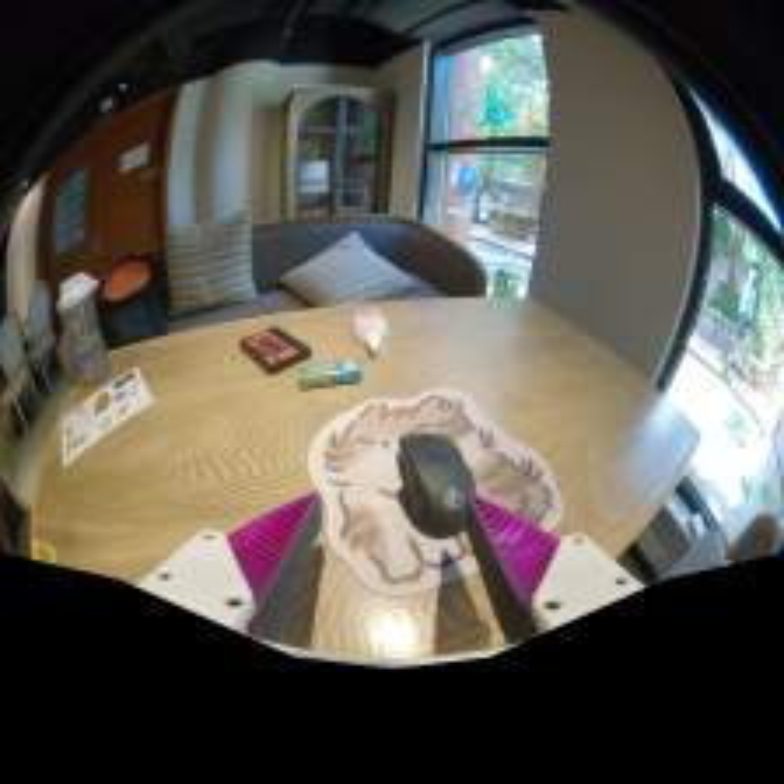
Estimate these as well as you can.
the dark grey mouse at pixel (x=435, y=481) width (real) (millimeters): 64
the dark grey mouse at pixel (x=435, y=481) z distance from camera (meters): 0.257
